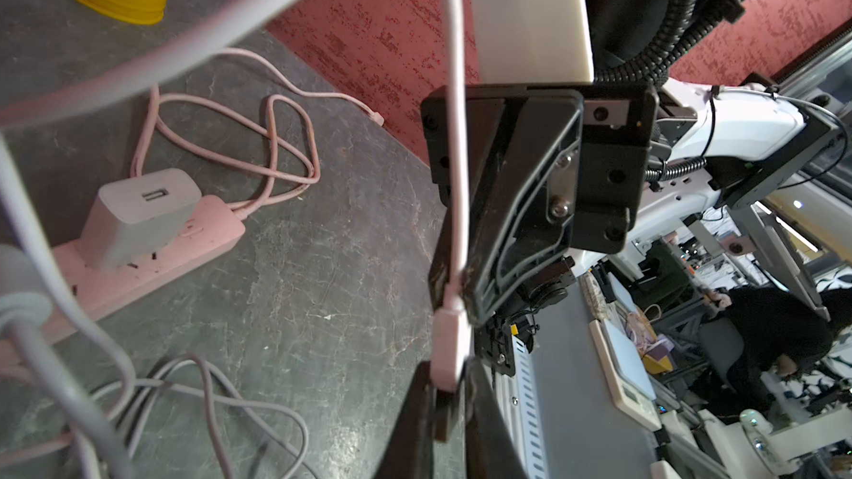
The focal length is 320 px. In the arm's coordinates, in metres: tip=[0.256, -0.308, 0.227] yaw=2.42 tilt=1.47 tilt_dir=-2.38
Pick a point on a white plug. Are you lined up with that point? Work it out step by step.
White plug: pixel (446, 350)
Spot straight below the gripper: below the image
Offset right in the image ≈ -0.011 m
Offset up in the image ≈ -0.001 m
Image right, in the arm's axes = (cos(yaw), sin(yaw)) = (cos(2.42), sin(2.42)) = (-0.751, 0.661)
Image up, in the arm's axes = (-sin(yaw), cos(yaw)) = (-0.661, -0.751)
Move = offset right × image right + offset up × image up = -0.011 × (-0.751, 0.661) + (-0.001) × (-0.661, -0.751) = (0.009, -0.007) m
New position = tip + move = (0.256, -0.308) + (0.009, -0.007) = (0.265, -0.315) m
Length of the move = √(0.009² + (-0.007)²) = 0.011 m
Lined up (within 0.02 m)? 0.011 < 0.02, so yes
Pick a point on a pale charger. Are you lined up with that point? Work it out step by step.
Pale charger: pixel (136, 217)
Spot straight below the gripper: below the image
Offset right in the image ≈ -0.126 m
Offset up in the image ≈ 0.096 m
Image right, in the arm's axes = (cos(yaw), sin(yaw)) = (cos(2.42), sin(2.42)) = (-0.751, 0.661)
Image up, in the arm's axes = (-sin(yaw), cos(yaw)) = (-0.661, -0.751)
Move = offset right × image right + offset up × image up = -0.126 × (-0.751, 0.661) + 0.096 × (-0.661, -0.751) = (0.031, -0.155) m
New position = tip + move = (0.256, -0.308) + (0.031, -0.155) = (0.287, -0.463) m
Length of the move = √(0.031² + (-0.155)²) = 0.158 m
Lined up (within 0.02 m)? 0.158 ≥ 0.02, so no
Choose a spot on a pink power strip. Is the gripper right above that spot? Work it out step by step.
Pink power strip: pixel (202, 231)
Spot straight below the gripper: below the image
Offset right in the image ≈ -0.105 m
Offset up in the image ≈ 0.148 m
Image right, in the arm's axes = (cos(yaw), sin(yaw)) = (cos(2.42), sin(2.42)) = (-0.751, 0.661)
Image up, in the arm's axes = (-sin(yaw), cos(yaw)) = (-0.661, -0.751)
Move = offset right × image right + offset up × image up = -0.105 × (-0.751, 0.661) + 0.148 × (-0.661, -0.751) = (-0.019, -0.181) m
New position = tip + move = (0.256, -0.308) + (-0.019, -0.181) = (0.237, -0.489) m
Length of the move = √((-0.019)² + (-0.181)²) = 0.182 m
Lined up (within 0.02 m)? 0.182 ≥ 0.02, so no
